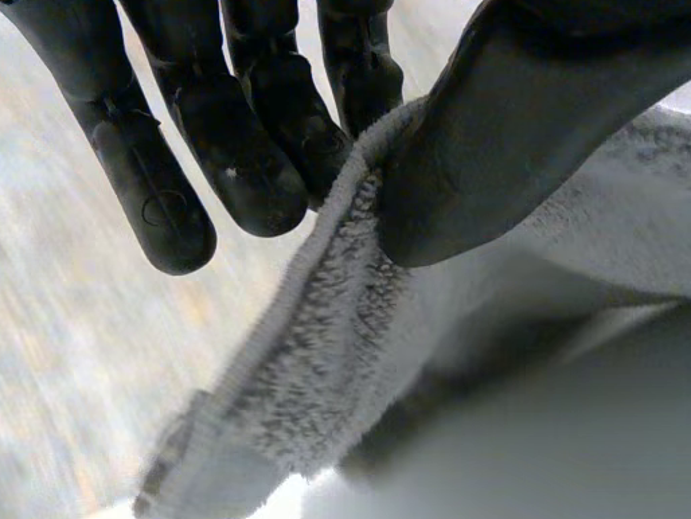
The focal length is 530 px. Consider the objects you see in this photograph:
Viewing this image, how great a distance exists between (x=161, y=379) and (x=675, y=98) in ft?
2.275

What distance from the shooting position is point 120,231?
1.686 feet

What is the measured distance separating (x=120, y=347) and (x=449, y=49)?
0.475 m

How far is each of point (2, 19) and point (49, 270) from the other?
0.790ft

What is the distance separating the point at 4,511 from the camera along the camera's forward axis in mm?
490

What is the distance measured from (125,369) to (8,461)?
137 millimetres

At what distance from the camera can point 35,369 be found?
49.6cm

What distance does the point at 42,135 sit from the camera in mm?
496

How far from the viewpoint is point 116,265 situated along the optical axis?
0.513 metres

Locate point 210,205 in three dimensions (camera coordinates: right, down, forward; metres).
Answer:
(-0.137, -0.055, 0.534)

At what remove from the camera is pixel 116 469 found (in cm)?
51.4

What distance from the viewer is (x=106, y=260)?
51.1 cm

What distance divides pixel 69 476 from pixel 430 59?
1.878ft

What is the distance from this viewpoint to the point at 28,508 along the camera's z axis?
0.496 metres

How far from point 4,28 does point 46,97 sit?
72mm

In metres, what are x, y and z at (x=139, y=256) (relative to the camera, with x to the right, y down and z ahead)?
(-0.205, -0.003, 0.518)

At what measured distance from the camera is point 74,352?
0.505 m

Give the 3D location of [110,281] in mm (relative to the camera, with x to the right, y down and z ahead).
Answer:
(-231, 22, 512)
